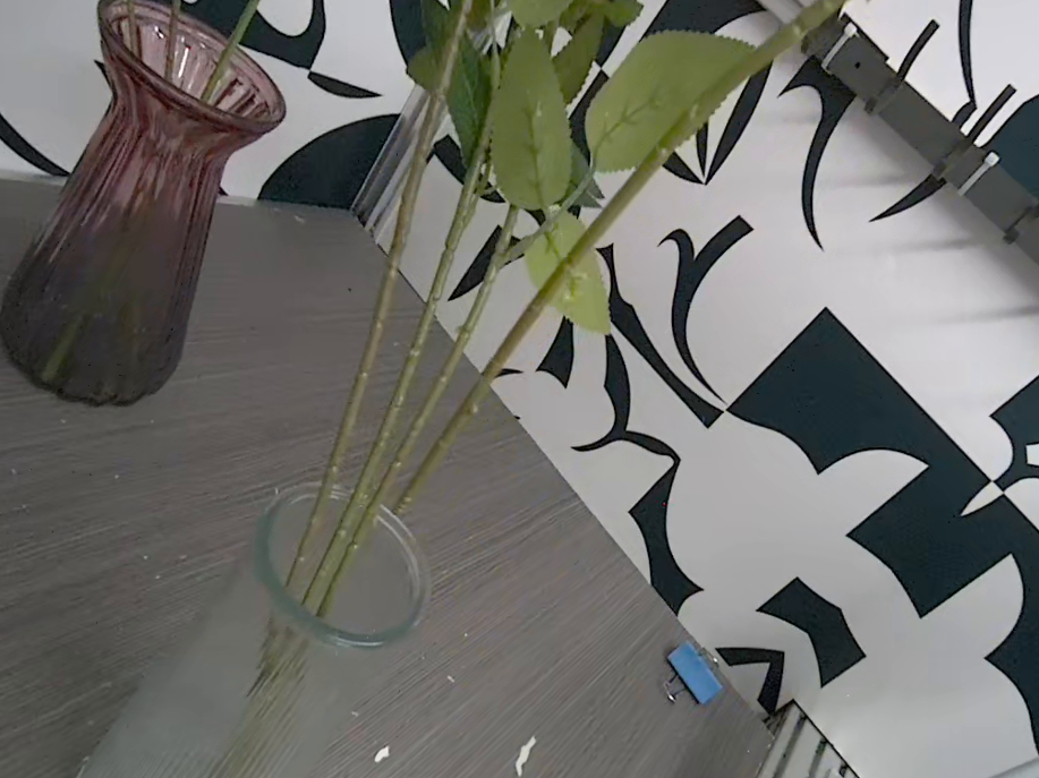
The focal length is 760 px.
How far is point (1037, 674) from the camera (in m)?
0.687
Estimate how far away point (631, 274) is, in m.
0.806
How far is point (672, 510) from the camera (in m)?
0.832
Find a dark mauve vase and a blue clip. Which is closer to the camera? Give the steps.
Dark mauve vase: pixel (94, 306), depth: about 45.7 cm
Blue clip: pixel (691, 669), depth: about 70.3 cm
Comparison: 45.7 < 70.3
Closer: dark mauve vase
